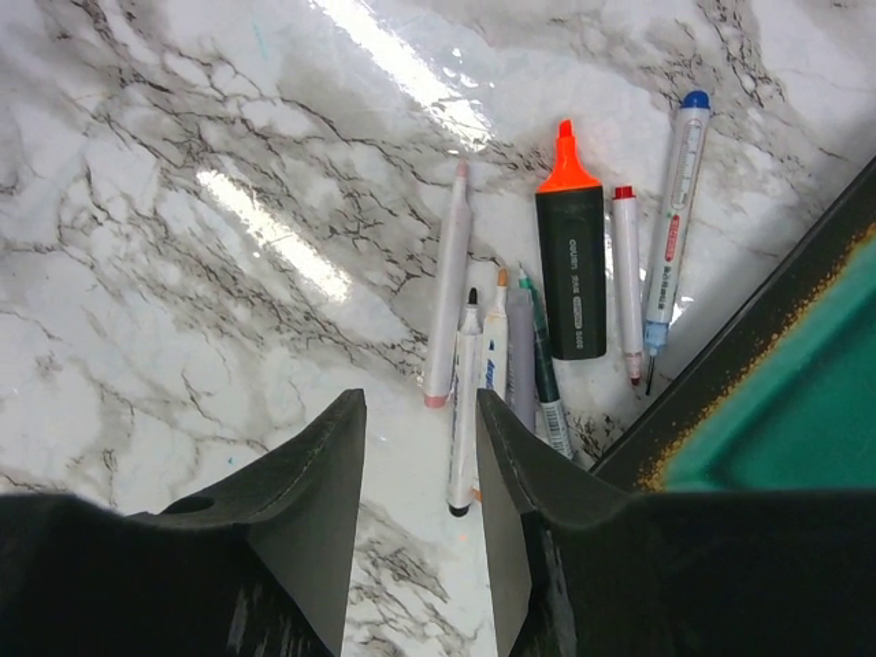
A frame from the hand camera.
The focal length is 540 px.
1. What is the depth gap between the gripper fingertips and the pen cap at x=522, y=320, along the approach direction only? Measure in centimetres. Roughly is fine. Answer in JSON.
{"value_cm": 7}
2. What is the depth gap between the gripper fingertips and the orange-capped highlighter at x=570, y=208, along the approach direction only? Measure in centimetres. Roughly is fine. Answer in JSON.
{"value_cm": 10}
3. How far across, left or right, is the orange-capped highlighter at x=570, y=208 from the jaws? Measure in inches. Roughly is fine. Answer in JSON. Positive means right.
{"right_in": 2}
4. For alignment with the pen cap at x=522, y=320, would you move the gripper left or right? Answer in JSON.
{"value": "right"}
